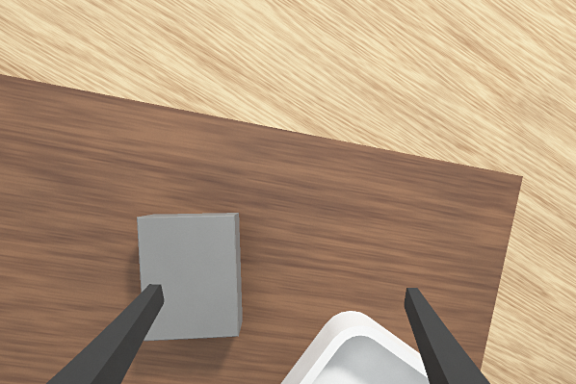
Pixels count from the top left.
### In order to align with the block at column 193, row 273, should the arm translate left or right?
Going by the photo, left.

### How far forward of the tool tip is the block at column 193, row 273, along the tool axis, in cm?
Roughly 6.6 centimeters.

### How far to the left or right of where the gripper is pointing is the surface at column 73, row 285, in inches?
My estimate is 5.9 inches to the left.

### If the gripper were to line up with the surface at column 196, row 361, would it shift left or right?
Left, judging by the image.

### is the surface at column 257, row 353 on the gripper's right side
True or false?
false

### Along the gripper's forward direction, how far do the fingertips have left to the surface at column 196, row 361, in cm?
Roughly 6.9 centimeters ahead of the tips.

